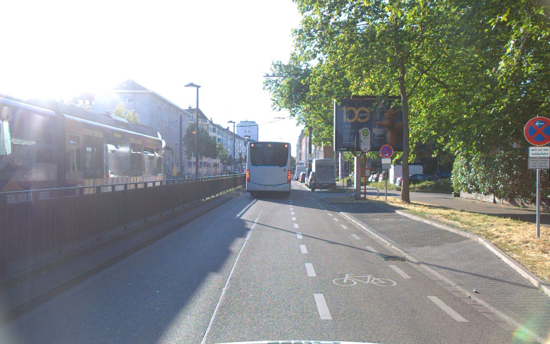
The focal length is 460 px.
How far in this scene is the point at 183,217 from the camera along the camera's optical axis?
45.2 ft

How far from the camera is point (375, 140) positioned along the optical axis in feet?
81.3

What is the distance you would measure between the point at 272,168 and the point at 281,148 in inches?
46.0

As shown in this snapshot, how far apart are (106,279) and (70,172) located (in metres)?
7.32

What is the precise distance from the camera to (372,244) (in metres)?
10.0

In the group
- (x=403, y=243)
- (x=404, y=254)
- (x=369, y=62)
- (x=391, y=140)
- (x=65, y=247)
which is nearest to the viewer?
(x=65, y=247)

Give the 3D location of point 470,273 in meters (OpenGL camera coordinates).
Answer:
(2.91, -1.51, -7.03)

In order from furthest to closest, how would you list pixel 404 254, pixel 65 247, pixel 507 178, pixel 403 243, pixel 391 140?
pixel 391 140 → pixel 507 178 → pixel 403 243 → pixel 404 254 → pixel 65 247

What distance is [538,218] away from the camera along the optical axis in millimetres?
16030

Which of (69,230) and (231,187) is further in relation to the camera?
(231,187)

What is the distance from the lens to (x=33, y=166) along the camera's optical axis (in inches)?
429

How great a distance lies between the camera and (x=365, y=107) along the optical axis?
24.8 meters

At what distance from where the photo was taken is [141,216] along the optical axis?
10.7 metres

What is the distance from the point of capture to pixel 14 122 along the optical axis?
10.2 m

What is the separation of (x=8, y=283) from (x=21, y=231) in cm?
71

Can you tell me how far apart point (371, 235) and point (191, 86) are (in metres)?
10.3

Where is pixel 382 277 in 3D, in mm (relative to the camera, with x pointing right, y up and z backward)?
(1512, -1516, -6812)

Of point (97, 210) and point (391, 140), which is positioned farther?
point (391, 140)

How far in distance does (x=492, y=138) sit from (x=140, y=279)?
1660 cm

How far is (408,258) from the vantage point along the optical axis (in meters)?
8.44

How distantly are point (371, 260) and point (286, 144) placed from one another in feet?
58.0

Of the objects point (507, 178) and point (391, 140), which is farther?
point (391, 140)

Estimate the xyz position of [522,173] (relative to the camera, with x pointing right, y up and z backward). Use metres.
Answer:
(10.81, -0.17, -20.59)
